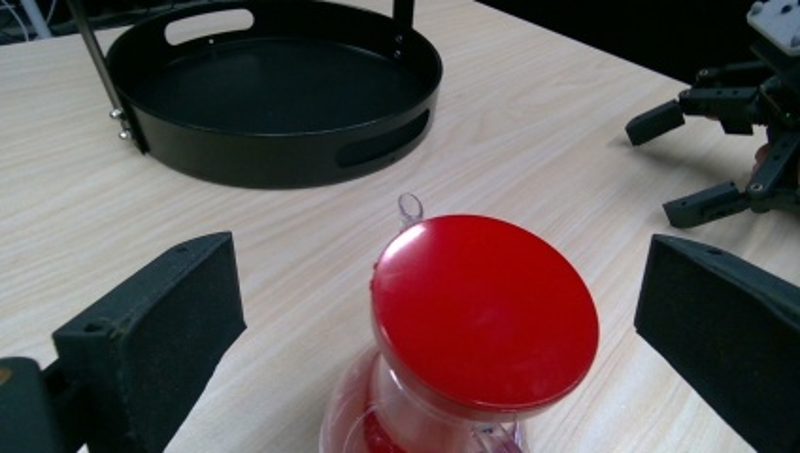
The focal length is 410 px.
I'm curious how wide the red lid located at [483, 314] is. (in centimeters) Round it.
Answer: Around 4 cm across.
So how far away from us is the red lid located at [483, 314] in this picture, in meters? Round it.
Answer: It's roughly 0.08 m from the lens.
